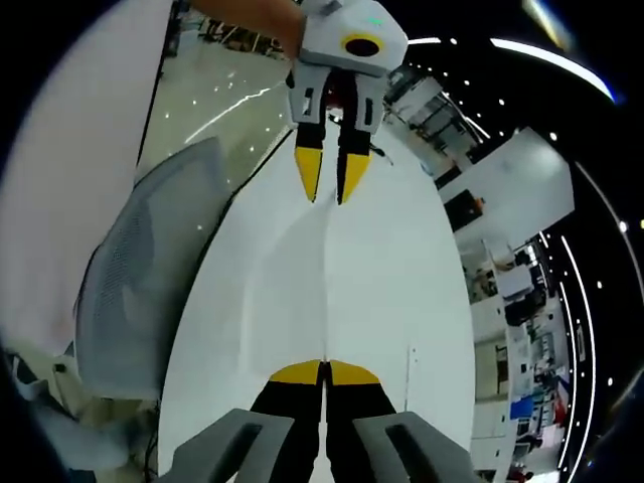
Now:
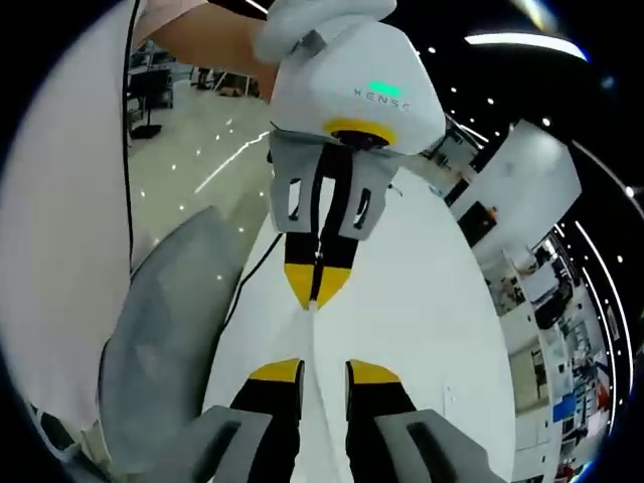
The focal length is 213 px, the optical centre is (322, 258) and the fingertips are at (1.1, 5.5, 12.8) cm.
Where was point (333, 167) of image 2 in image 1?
[339, 82]
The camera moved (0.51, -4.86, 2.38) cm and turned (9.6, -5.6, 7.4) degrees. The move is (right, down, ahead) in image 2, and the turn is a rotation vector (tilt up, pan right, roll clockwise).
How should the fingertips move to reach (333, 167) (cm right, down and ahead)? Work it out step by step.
In image 1: (339, 82)
Lens distortion: too large to triangulate
Estimated depth ≈ 13.3 cm
Right of the camera ≈ 0.7 cm
Down from the camera ≈ -6.0 cm
From the fingertips = (right, down, depth) − fingertips = (0.7, -6.0, 13.3) − (1.1, 5.5, 12.8) = (-0.4, -11.5, 0.5) cm
Would closing now pinch that exact spot? no
